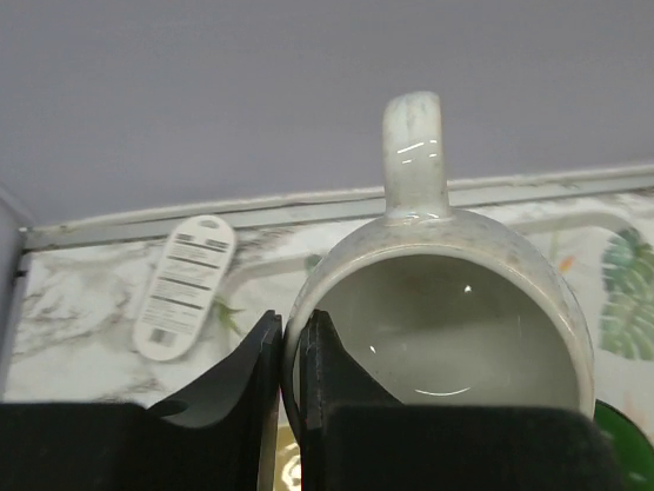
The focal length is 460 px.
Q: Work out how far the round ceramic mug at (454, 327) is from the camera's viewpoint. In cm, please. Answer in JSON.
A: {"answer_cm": 16.2}
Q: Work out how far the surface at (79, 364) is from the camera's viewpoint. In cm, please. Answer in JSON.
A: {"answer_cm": 47.1}
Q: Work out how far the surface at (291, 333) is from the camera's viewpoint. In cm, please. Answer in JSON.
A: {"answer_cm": 12.2}
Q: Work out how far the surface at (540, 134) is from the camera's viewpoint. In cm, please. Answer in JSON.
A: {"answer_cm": 48.4}
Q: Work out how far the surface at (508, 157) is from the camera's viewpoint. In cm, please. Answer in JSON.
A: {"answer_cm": 51.4}
